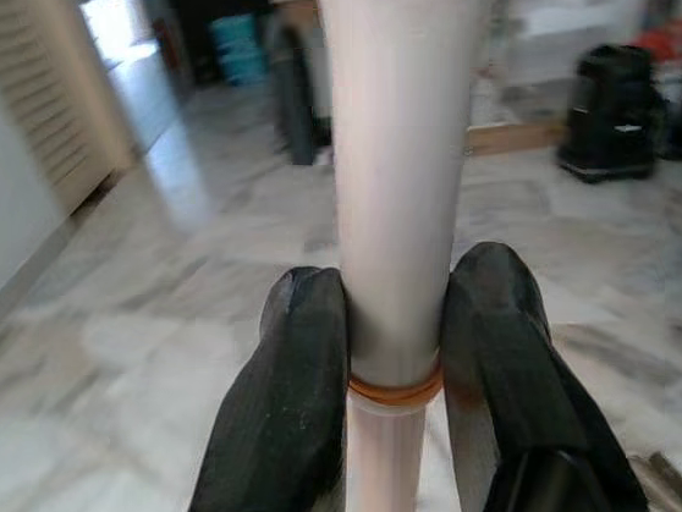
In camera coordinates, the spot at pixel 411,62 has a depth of 65 millimetres.
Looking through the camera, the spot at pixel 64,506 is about 945 millimetres away.
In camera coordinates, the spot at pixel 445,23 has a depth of 63 millimetres.
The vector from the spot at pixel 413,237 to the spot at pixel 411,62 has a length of 27 millimetres.
